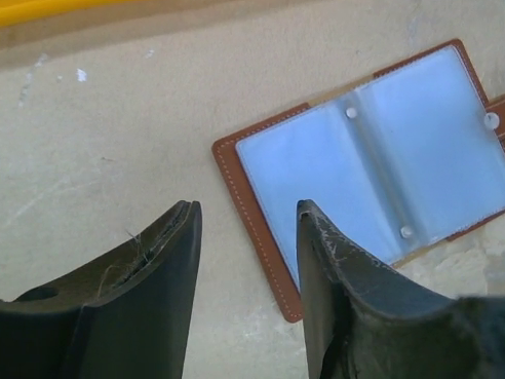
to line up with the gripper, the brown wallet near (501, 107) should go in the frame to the left.
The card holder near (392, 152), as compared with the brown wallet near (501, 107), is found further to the left in the image.
